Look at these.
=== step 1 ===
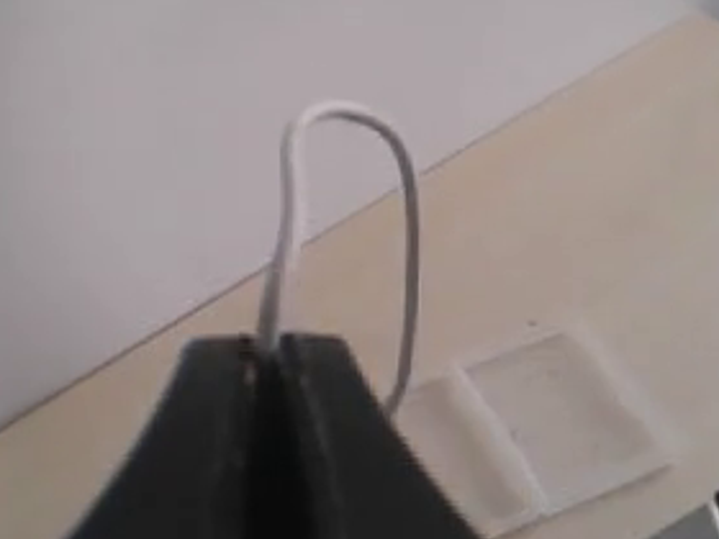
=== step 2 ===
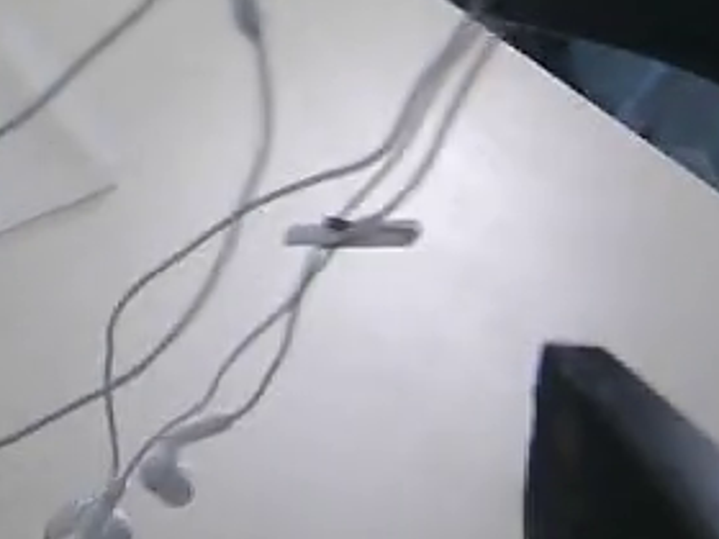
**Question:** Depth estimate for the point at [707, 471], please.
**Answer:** 0.098 m

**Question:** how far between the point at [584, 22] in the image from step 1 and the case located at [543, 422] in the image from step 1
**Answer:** 0.323 m

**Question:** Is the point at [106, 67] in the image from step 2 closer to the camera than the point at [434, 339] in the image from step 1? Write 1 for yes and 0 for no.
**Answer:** 1

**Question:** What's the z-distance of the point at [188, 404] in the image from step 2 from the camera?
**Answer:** 0.543 m

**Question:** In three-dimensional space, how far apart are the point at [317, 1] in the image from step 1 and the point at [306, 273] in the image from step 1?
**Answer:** 0.218 m

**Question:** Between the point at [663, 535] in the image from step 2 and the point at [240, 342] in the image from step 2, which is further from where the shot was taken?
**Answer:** the point at [240, 342] in the image from step 2

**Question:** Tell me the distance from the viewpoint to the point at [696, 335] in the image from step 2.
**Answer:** 0.767 m

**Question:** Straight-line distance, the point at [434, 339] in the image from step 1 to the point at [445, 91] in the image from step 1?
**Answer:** 0.175 m

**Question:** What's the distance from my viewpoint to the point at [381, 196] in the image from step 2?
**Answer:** 0.707 m

